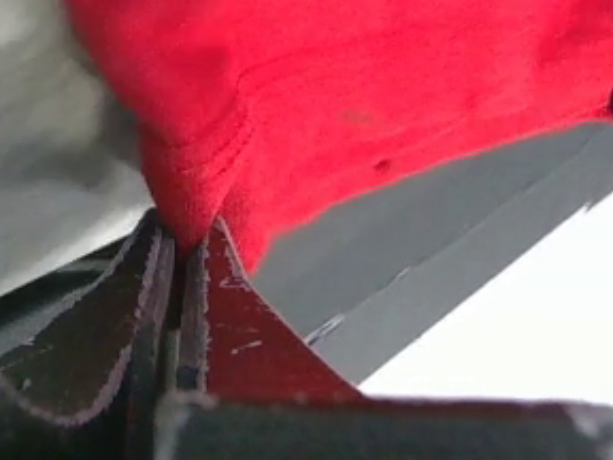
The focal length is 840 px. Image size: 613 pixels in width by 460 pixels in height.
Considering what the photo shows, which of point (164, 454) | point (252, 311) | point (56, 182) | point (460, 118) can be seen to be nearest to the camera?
point (164, 454)

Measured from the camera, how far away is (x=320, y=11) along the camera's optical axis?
0.16m

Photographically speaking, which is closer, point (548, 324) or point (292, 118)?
point (292, 118)

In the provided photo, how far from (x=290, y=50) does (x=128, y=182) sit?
41 mm

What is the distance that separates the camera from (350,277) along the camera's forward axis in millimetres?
250

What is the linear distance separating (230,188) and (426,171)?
11.1 centimetres

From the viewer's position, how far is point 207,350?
0.09 m

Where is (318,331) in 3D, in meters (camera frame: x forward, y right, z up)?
(0.251, 0.003, -0.029)

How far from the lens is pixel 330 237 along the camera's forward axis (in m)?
0.23

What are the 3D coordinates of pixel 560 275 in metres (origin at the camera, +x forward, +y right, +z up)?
(0.470, 0.136, -0.023)

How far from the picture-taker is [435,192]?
0.872 ft

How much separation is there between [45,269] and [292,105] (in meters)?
0.06

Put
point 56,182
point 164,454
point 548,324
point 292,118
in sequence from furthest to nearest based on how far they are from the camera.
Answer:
1. point 548,324
2. point 292,118
3. point 56,182
4. point 164,454

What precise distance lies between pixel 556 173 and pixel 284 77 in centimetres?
21.5

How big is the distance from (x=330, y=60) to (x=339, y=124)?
16mm

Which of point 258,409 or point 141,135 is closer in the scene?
point 258,409

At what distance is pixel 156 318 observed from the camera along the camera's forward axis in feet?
0.32

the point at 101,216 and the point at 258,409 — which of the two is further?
the point at 101,216

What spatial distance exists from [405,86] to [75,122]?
0.09 meters

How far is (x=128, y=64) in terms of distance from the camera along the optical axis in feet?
0.42

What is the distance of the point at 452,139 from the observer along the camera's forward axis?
0.23 metres

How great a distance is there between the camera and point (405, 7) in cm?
18.4

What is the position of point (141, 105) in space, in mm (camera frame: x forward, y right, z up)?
(134, -27, 20)
